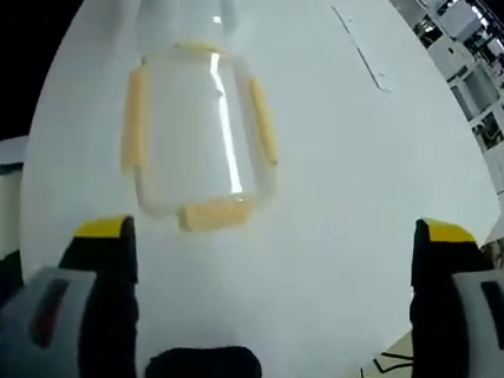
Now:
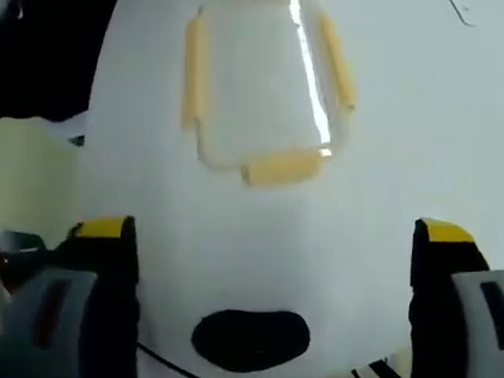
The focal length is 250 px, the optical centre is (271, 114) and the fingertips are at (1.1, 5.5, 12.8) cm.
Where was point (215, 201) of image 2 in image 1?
[155, 243]
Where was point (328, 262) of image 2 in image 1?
[265, 301]
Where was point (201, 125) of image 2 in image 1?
[140, 171]
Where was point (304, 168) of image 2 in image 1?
[234, 216]
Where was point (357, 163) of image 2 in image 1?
[280, 212]
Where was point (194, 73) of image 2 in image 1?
[135, 121]
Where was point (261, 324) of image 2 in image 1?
[211, 360]
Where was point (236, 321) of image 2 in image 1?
[186, 359]
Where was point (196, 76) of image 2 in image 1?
[138, 124]
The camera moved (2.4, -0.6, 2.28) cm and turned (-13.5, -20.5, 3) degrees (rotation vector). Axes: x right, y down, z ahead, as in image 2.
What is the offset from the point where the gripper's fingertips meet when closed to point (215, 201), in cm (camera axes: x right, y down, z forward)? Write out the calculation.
In image 1: (155, 243)
Lens distortion: too large to triangulate
Depth by eye: about 20.1 cm
Right of the camera: about -4.8 cm
Down from the camera: about 7.5 cm
From the fingertips = (right, down, depth) - fingertips = (-4.8, 7.5, 20.1) - (1.1, 5.5, 12.8) = (-5.9, 2.0, 7.3) cm
Is that point where the fingertips would close? no
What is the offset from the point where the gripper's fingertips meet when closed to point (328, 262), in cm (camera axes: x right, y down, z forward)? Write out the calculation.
In image 1: (265, 301)
Lens distortion: too large to triangulate
Depth by eye: about 19.0 cm
Right of the camera: about 5.1 cm
Down from the camera: about 13.2 cm
From the fingertips = (right, down, depth) - fingertips = (5.1, 13.2, 19.0) - (1.1, 5.5, 12.8) = (4.0, 7.7, 6.2) cm
Is that point where the fingertips would close? no
